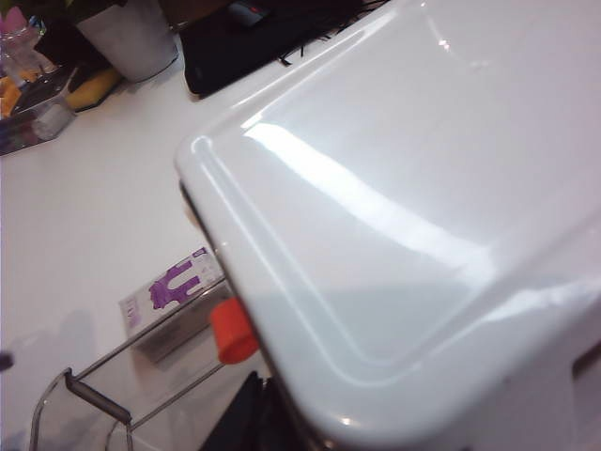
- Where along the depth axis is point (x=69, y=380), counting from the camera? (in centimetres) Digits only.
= 31.0
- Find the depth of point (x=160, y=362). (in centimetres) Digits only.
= 29.5
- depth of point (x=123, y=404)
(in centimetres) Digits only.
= 28.2
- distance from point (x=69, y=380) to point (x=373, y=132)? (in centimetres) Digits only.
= 30.8
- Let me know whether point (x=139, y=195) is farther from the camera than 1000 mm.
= No
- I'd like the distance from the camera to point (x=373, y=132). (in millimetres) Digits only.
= 107
